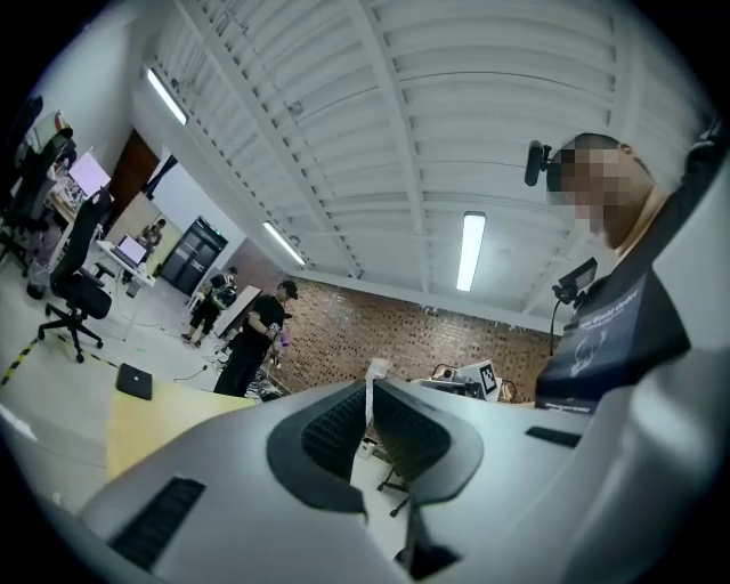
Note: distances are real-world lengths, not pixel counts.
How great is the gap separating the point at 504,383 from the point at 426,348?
1241 mm

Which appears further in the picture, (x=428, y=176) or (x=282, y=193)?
(x=282, y=193)

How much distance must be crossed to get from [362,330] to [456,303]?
1686 millimetres

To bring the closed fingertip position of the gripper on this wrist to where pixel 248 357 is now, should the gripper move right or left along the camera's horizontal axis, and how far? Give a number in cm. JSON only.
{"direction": "left", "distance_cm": 125.7}

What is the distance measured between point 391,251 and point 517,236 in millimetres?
1785

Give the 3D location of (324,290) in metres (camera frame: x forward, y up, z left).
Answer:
(3.823, 0.132, 1.020)

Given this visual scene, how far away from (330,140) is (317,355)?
3228mm

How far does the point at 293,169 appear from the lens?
1.830 meters

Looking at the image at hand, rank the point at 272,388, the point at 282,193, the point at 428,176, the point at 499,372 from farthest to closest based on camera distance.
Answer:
the point at 272,388, the point at 282,193, the point at 499,372, the point at 428,176

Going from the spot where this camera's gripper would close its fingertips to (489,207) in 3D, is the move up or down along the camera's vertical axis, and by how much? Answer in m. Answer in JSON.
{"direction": "up", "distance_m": 0.971}

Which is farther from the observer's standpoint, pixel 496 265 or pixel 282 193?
pixel 282 193

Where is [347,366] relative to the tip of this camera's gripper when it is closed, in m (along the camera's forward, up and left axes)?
(2.655, -1.133, 0.383)

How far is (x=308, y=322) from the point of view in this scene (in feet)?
11.487

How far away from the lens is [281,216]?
118.24 inches

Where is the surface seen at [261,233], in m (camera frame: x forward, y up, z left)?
(3.452, 1.441, 2.466)

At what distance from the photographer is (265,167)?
202.0 centimetres

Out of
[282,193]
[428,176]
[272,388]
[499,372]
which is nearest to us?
[428,176]

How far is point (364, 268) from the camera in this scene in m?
3.601

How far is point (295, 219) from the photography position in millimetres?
2951

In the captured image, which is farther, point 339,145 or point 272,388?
point 272,388

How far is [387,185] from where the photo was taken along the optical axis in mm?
1749

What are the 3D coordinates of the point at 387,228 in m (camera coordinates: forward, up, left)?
(2.359, 0.963, -0.250)

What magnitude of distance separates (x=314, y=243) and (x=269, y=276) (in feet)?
8.018

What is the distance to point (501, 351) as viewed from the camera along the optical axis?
2.116 metres

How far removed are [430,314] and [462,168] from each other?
212.6 cm

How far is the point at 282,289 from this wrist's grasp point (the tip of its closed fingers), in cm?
198.7

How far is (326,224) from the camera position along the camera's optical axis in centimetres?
257.8
